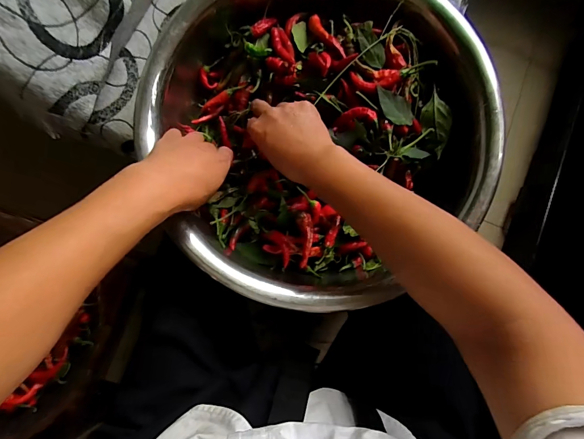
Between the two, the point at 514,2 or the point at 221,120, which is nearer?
the point at 221,120

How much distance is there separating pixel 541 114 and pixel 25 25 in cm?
119.1

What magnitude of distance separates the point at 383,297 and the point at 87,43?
48.7cm

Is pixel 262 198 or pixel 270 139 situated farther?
pixel 262 198

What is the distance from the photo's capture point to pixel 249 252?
413 millimetres

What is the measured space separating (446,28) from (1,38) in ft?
1.637

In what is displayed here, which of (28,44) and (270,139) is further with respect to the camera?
(28,44)

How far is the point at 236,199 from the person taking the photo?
40.2 cm

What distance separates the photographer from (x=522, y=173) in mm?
919

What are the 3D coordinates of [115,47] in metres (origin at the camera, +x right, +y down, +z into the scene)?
(-0.261, -0.254, 0.490)

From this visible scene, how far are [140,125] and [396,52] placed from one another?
0.306m

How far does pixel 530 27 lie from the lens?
103.9 cm

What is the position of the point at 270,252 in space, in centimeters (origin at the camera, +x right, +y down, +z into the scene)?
(-2.7, 4.1, 40.6)

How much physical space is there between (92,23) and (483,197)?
1.731ft

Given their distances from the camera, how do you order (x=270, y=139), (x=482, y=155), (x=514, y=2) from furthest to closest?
(x=514, y=2)
(x=482, y=155)
(x=270, y=139)

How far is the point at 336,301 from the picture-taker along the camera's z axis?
0.339m

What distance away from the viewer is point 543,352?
19.6 centimetres

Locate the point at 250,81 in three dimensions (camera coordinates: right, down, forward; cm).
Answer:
(-5.3, -17.3, 41.8)

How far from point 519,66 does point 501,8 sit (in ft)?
0.817

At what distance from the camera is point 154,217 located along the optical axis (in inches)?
10.34

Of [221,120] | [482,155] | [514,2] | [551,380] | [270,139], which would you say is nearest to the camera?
[551,380]

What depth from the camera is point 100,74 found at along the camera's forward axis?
46.0 centimetres

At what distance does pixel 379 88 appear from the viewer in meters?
0.379
